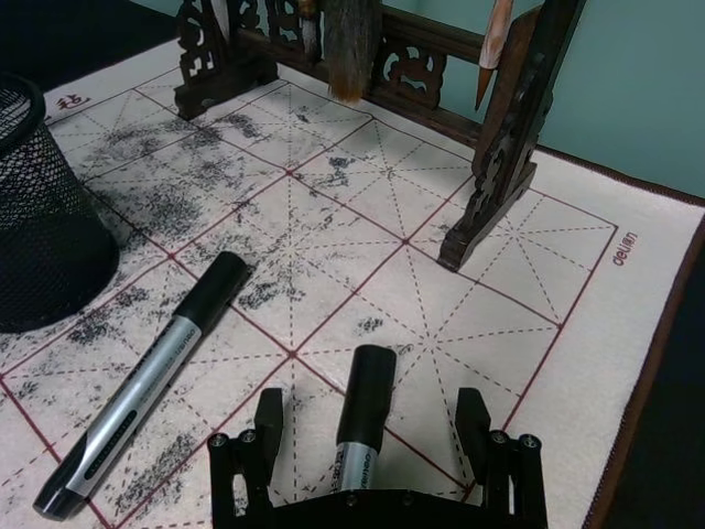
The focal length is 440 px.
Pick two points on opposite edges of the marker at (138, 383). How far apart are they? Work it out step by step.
Actual size ≈ 1.6 cm
Edges: (128, 376), (157, 398)
Size in the image = sqrt((157 - 128)^2 + (398 - 376)^2) = 36 px
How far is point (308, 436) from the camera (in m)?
0.191
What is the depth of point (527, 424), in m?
0.195
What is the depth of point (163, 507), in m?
0.172
